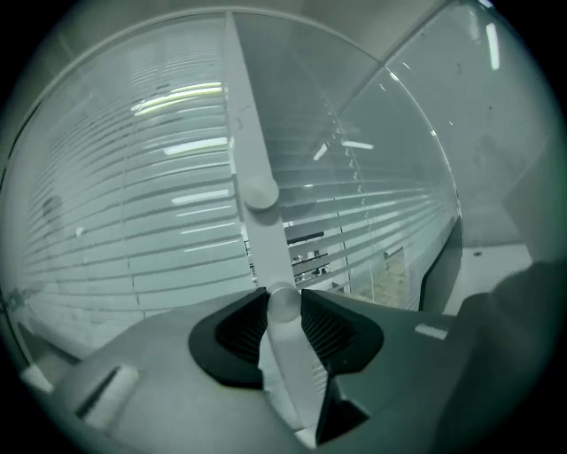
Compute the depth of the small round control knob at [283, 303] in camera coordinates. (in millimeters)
98 mm
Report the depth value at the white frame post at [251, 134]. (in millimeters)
116 mm
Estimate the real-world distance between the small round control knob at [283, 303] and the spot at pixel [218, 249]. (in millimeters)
81 mm
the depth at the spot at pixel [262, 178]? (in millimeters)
105 mm
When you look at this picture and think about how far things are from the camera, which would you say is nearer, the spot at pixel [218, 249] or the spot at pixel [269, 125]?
the spot at pixel [218, 249]
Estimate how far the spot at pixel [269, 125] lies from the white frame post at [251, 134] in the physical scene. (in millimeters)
64 mm
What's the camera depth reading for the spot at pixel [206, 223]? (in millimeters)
124 mm
